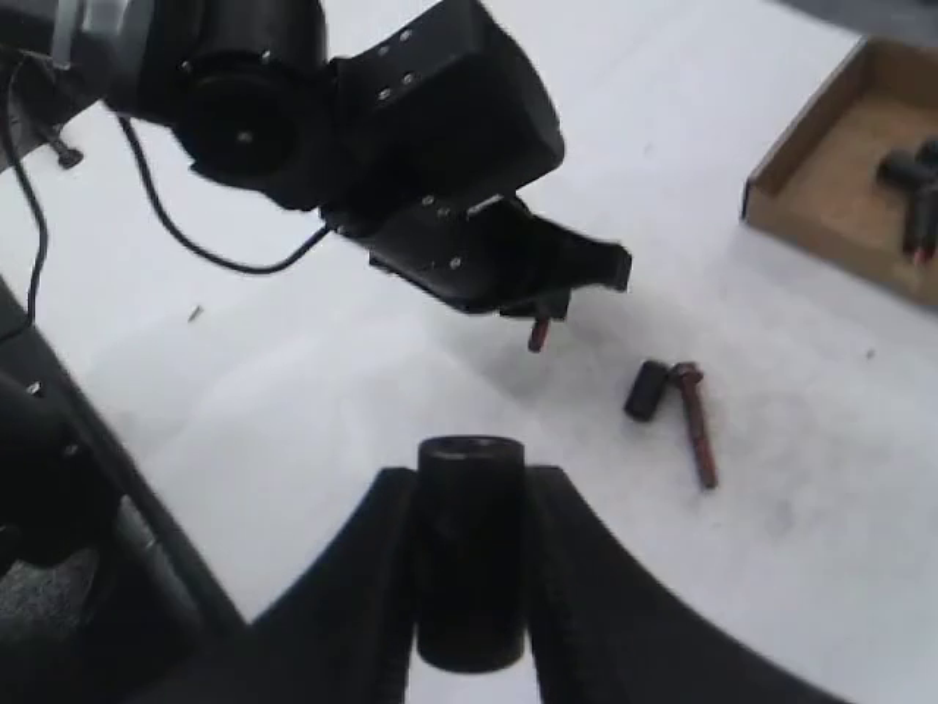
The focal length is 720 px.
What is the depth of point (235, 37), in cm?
23.7
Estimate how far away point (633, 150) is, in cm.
56.4
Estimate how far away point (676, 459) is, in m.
0.43
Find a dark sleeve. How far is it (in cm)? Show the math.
Pixel: (471, 563)
Opposite edges: (469, 436), (469, 673)
Span in the image = 673 − 436 = 237 px
Actual span ≈ 3.5 cm
Depth = focal length × actual span / span in the image = 720 × 3.5 / 237 = 10.6 cm
